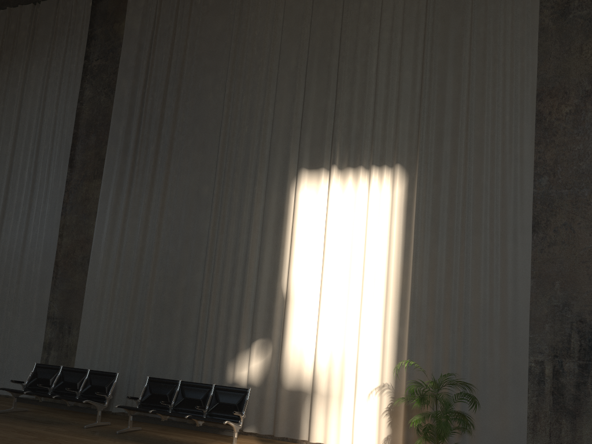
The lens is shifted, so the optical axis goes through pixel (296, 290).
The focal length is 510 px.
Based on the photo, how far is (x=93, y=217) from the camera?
10117mm

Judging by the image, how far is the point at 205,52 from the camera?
31.3 feet

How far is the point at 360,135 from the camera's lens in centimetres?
818

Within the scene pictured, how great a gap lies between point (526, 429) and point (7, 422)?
7485 millimetres

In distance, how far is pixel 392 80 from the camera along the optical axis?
26.7 feet

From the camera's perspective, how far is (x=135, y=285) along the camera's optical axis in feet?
30.5

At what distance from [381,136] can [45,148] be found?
7.08 metres

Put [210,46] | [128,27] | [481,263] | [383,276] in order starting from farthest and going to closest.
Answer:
[128,27] > [210,46] > [383,276] > [481,263]

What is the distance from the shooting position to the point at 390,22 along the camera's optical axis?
830 centimetres

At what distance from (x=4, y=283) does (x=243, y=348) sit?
564cm

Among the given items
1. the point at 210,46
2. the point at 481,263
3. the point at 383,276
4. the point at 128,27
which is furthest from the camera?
the point at 128,27

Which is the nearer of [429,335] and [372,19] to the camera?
[429,335]

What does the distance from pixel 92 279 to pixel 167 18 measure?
17.4 feet

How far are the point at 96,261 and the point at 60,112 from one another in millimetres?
3467

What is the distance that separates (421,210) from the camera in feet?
25.3

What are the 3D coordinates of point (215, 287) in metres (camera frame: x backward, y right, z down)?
(-8.70, -1.38, -0.05)

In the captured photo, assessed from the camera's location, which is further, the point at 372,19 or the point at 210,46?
the point at 210,46

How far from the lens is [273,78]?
8988 millimetres

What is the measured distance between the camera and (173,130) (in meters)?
9.52

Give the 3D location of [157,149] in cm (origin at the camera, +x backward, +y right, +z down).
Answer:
(-961, -262, -267)

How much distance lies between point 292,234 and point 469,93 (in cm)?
342

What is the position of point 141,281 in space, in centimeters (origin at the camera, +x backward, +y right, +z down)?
(-936, -285, -17)

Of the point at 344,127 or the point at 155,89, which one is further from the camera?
the point at 155,89
